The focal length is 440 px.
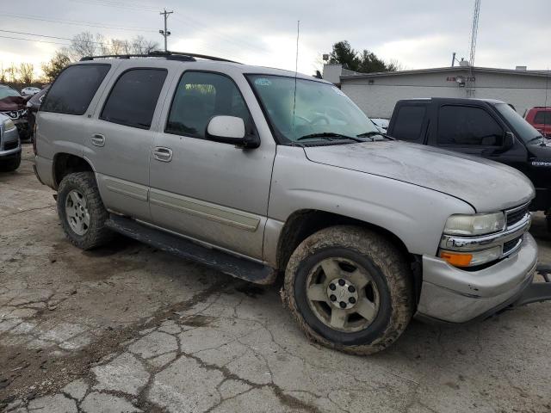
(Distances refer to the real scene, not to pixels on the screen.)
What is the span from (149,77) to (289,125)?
1573 mm

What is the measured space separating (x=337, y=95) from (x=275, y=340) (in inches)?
91.3

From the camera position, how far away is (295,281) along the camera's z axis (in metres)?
3.06

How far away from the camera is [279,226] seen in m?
3.10

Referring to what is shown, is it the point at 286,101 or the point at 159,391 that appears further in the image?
the point at 286,101

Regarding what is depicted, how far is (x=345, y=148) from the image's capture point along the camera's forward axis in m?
3.21

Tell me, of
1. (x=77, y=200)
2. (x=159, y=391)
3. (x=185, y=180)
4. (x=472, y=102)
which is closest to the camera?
(x=159, y=391)

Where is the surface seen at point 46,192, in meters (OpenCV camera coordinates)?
(-3.89, -0.24, 7.49)

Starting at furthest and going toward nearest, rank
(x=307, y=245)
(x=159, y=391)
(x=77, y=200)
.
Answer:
(x=77, y=200) > (x=307, y=245) > (x=159, y=391)

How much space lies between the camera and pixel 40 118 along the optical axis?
490 cm

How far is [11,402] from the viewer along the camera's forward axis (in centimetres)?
239

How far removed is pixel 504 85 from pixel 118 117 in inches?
934

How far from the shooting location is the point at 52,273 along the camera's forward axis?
13.6 ft

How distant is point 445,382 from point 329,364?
0.71 metres

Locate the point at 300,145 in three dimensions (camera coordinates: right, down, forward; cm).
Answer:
(17, -43, 310)

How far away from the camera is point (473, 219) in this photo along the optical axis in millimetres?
2473

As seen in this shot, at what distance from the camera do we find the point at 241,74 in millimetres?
3453

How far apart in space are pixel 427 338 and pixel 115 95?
3.50 meters

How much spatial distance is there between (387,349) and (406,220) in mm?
1042

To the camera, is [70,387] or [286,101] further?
[286,101]

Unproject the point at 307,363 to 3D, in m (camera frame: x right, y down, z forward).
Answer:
(0.21, 1.01, 2.84)

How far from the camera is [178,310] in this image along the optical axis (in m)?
3.53

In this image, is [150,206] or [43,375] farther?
[150,206]
